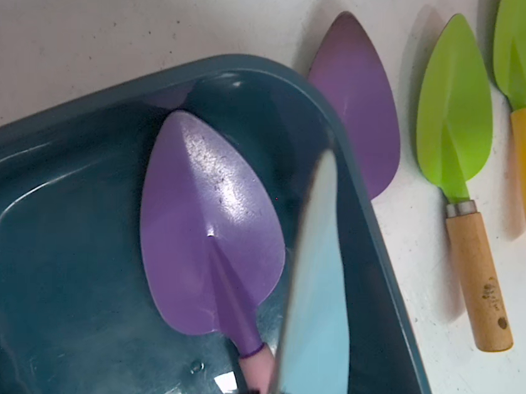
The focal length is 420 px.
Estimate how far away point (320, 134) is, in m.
0.18
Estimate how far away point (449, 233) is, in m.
0.28
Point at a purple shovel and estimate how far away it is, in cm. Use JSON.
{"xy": [347, 74], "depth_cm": 23.7}
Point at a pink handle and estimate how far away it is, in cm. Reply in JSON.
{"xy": [255, 361], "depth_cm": 20.9}
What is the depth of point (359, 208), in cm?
17.9
